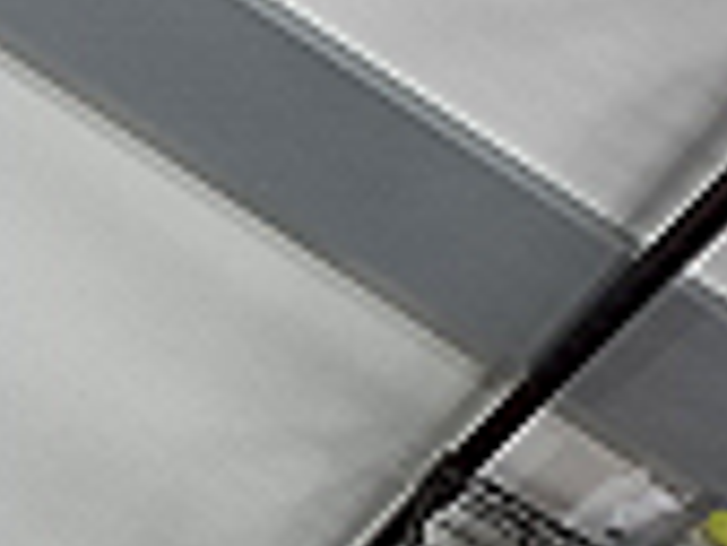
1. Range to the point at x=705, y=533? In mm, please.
591 mm
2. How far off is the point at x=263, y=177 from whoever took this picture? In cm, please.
56.2 cm
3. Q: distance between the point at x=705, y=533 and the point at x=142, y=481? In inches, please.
22.0 in
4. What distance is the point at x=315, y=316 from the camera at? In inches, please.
25.6 in
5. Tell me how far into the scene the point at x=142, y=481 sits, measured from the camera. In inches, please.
32.7 in
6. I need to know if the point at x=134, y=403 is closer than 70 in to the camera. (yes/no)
yes
